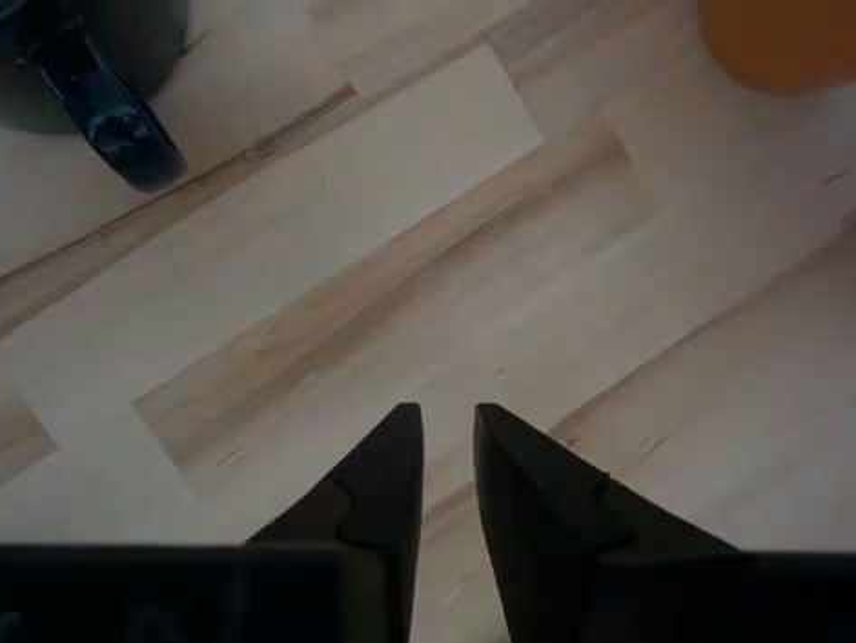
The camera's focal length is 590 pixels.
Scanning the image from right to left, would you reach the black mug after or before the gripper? after
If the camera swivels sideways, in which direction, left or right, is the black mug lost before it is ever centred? right
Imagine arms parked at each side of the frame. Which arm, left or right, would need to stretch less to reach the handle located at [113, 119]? left
